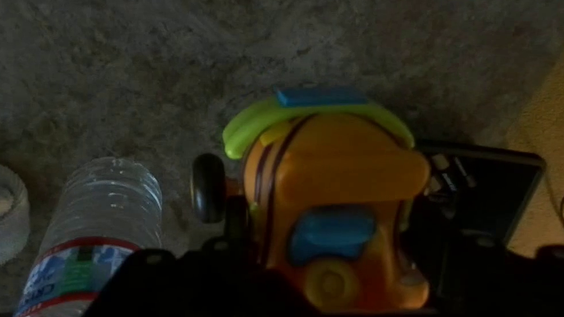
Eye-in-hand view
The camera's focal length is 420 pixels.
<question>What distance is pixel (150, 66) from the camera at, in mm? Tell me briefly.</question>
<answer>The z-distance from the camera to pixel (150, 66) is 252 mm.</answer>
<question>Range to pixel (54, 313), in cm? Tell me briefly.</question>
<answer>The camera is separated from pixel (54, 313) by 14.8 cm.</answer>
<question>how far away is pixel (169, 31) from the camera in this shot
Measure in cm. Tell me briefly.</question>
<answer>Along the camera's viewing axis, pixel (169, 31) is 24.6 cm out.</answer>
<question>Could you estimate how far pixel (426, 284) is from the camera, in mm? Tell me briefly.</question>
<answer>Pixel (426, 284) is at a depth of 148 mm.</answer>
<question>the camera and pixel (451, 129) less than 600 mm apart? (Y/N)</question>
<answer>Y</answer>
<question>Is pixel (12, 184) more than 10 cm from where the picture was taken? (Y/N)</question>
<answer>Y</answer>
